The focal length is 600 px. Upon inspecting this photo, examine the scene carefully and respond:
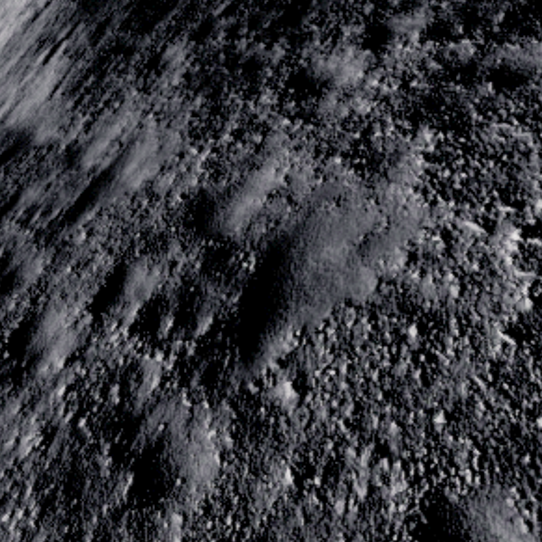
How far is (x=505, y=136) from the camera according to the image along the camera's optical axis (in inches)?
170

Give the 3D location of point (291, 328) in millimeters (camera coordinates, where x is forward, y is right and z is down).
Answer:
(4170, 159, 381)

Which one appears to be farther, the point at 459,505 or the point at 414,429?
the point at 414,429

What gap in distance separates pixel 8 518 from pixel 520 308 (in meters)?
3.68

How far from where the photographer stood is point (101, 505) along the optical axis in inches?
158

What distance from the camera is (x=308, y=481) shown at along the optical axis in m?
3.29

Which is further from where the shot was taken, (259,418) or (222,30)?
(222,30)

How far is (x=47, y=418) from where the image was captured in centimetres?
497

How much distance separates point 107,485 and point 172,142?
4666 mm

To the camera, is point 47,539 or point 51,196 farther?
point 51,196

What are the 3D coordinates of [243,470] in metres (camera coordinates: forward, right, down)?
(3.58, -0.14, 1.14)

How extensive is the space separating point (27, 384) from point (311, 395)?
297cm

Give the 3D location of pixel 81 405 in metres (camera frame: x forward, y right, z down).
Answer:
(4.85, -1.44, 1.01)

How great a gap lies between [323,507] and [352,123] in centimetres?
367

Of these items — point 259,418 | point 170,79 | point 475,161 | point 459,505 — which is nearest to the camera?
point 459,505

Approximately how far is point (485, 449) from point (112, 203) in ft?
18.3

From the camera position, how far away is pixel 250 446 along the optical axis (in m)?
3.67

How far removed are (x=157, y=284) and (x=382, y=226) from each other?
2205mm

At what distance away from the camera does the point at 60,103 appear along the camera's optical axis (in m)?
11.3

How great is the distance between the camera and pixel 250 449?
3.65 metres

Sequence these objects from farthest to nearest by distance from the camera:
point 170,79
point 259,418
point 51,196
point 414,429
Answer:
point 170,79 > point 51,196 > point 259,418 > point 414,429

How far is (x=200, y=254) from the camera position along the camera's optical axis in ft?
18.0

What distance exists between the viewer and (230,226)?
5.54m
